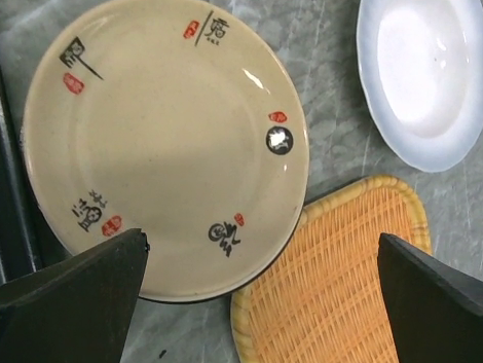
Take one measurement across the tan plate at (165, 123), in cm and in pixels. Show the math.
Physical size ≈ 15.2 cm
Edges: (39, 65), (296, 223)
Apparent size = √((296 − 39)² + (223 − 65)²) = 302 px
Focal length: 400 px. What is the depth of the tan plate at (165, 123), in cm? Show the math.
Depth = focal length × physical size / apparent size = 400 × 15.2 / 302 = 20.1 cm
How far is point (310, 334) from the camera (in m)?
0.298
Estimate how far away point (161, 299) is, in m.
0.195
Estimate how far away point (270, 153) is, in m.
0.247
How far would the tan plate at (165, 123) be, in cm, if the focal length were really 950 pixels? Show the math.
Depth = focal length × physical size / apparent size = 950 × 15.2 / 302 = 47.8 cm
